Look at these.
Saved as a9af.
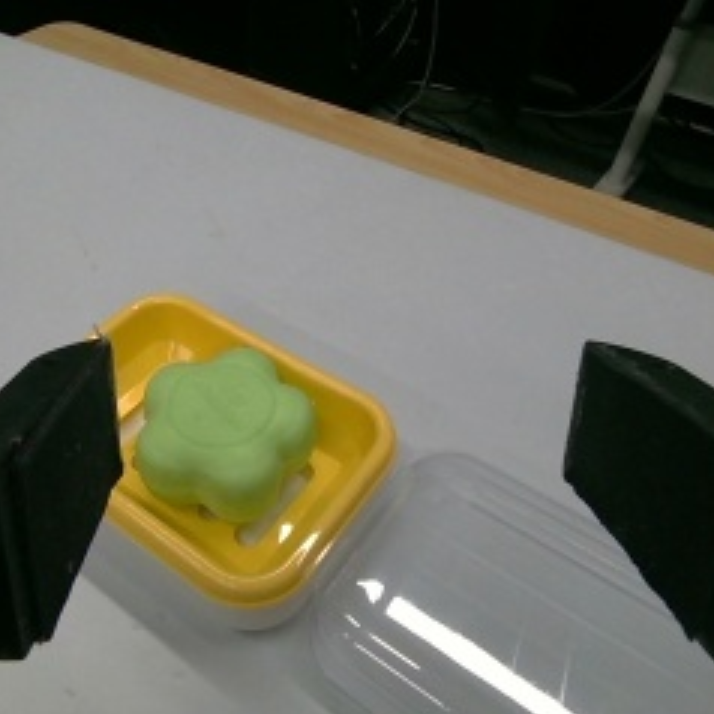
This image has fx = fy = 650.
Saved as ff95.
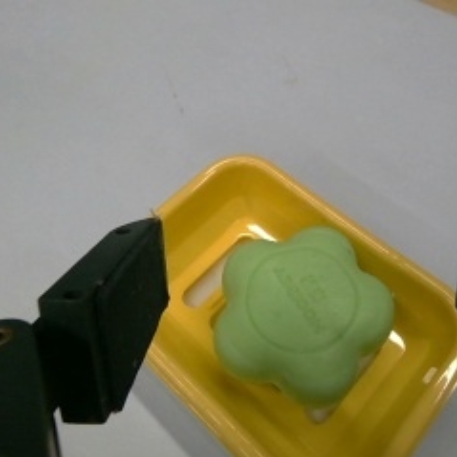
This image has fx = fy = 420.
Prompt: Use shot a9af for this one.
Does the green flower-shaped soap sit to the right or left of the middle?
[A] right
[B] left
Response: B

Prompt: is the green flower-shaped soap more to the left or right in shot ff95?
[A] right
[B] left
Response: A

